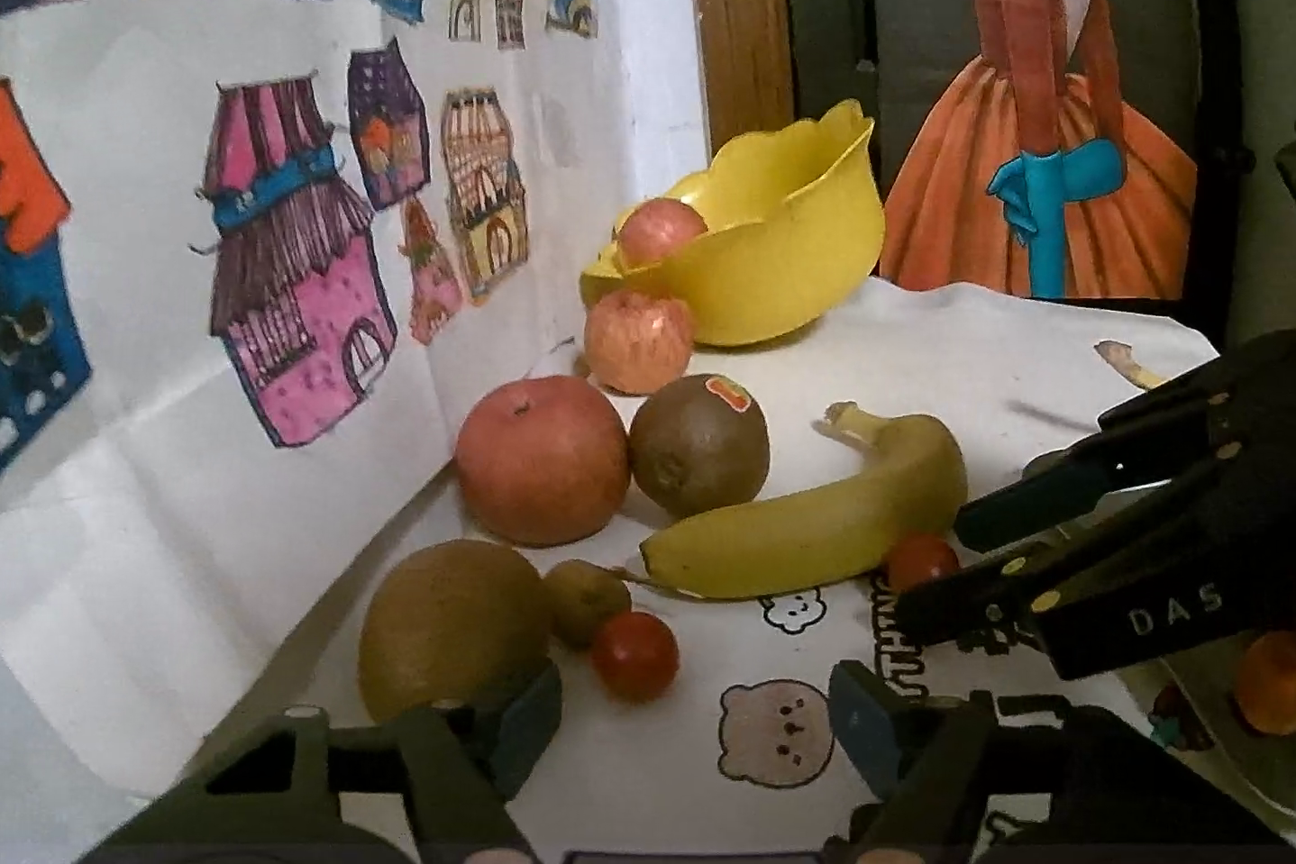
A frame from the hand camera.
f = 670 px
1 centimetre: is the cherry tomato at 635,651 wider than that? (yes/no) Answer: Yes.
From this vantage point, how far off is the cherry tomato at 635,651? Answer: About 0.180 metres.
